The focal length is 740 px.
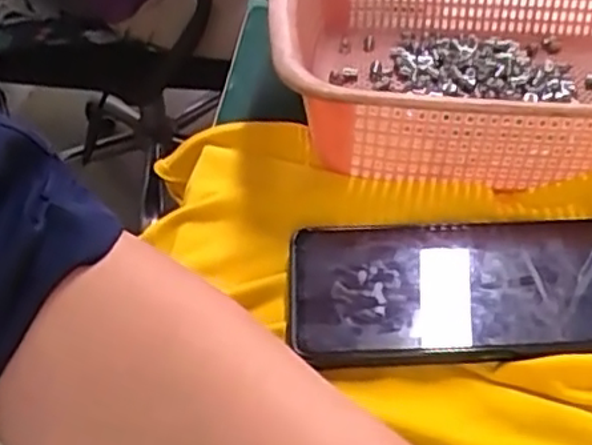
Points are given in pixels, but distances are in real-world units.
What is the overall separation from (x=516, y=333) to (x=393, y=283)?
0.061 m

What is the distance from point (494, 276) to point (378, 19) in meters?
0.263

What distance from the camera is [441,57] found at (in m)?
0.488

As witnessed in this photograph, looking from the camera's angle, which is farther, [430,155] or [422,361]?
[430,155]

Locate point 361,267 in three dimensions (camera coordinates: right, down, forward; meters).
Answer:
(0.031, 0.021, 0.350)

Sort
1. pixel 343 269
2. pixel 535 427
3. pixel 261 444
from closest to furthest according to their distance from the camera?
1. pixel 261 444
2. pixel 535 427
3. pixel 343 269

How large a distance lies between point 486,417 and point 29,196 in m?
0.199

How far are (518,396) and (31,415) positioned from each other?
0.638 ft

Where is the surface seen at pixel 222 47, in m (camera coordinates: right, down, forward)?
(-0.100, -0.245, 1.073)

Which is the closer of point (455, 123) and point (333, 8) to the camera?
point (455, 123)

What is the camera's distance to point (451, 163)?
1.275ft

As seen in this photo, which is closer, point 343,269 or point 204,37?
point 343,269

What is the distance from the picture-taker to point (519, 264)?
1.151ft

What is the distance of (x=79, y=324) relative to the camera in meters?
0.248

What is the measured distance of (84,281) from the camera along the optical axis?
25.7cm

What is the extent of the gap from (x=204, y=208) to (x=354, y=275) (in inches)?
3.73

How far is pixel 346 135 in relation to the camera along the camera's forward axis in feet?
1.245

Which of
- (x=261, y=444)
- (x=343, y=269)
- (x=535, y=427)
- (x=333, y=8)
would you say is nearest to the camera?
(x=261, y=444)

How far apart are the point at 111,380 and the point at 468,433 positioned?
0.150 m

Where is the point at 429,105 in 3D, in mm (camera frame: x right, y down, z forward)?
(64, -56, 356)

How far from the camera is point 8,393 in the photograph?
0.274 m

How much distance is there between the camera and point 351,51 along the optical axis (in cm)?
52.4

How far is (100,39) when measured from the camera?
1.184 metres
